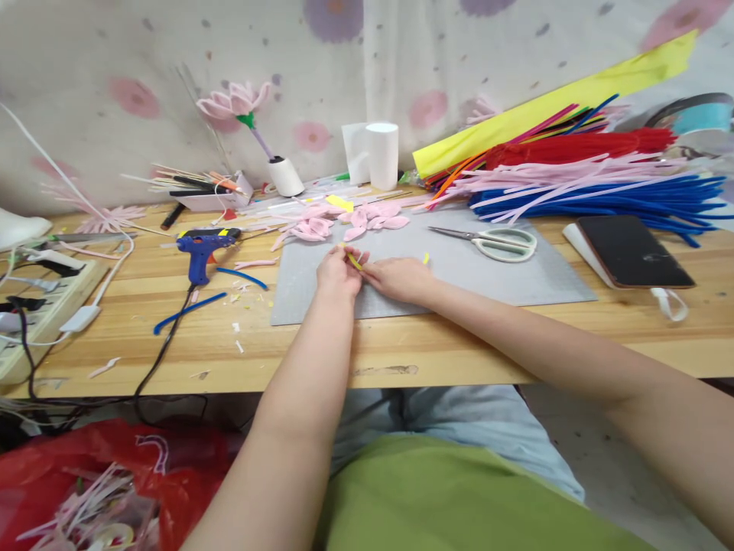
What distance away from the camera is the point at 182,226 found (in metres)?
0.55

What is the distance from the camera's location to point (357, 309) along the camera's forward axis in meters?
0.36

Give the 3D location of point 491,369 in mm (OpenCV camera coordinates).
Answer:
(144, 146, 296)

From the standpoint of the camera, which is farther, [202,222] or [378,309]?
[202,222]

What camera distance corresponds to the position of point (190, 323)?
0.37m

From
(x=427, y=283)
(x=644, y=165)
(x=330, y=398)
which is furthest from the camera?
(x=644, y=165)

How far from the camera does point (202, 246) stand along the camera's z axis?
1.273ft

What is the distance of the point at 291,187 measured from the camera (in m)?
0.53

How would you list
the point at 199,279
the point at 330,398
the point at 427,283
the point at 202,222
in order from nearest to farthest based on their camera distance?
the point at 330,398
the point at 427,283
the point at 199,279
the point at 202,222

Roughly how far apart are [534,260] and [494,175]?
0.20m

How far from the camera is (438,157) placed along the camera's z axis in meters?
0.51

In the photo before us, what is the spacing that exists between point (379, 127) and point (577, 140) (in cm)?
33.0

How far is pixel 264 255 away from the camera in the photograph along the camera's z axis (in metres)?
0.45

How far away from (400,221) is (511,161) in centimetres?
21.6

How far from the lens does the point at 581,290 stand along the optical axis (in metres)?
0.36

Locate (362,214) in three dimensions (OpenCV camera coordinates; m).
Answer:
(-0.012, -0.159, 0.478)

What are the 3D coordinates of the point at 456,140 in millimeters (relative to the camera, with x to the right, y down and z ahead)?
(178, -361, 504)

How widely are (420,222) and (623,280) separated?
29.4 centimetres

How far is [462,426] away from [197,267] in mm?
515

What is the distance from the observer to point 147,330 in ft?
1.21

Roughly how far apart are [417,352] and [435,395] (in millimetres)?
132

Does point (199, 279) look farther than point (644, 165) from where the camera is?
No
